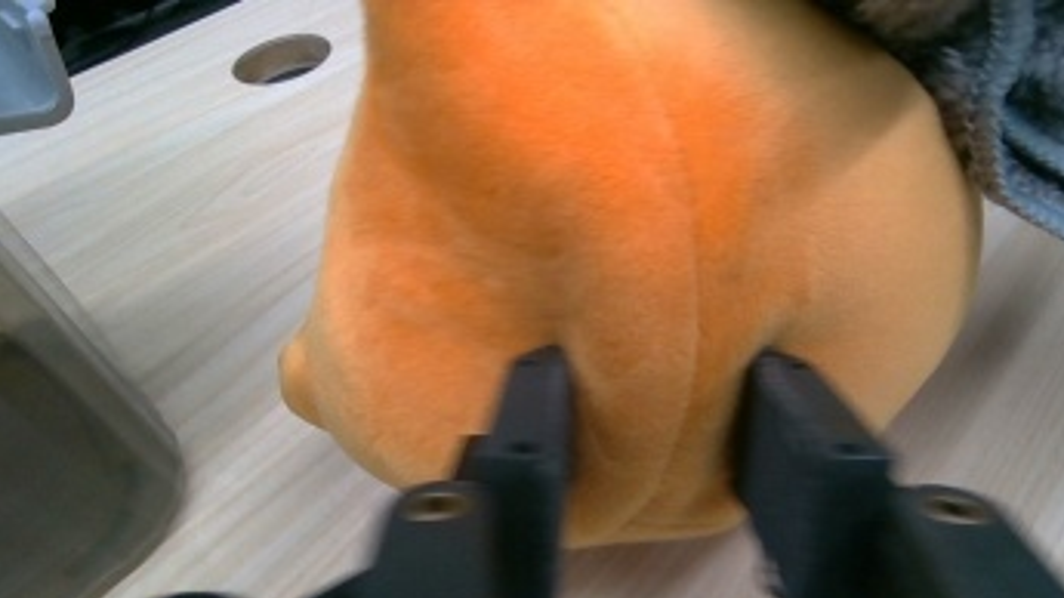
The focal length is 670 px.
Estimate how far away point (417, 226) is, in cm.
9.8
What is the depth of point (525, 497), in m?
0.075
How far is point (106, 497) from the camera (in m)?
0.158
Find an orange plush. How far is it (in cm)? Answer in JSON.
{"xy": [652, 189], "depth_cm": 10.0}
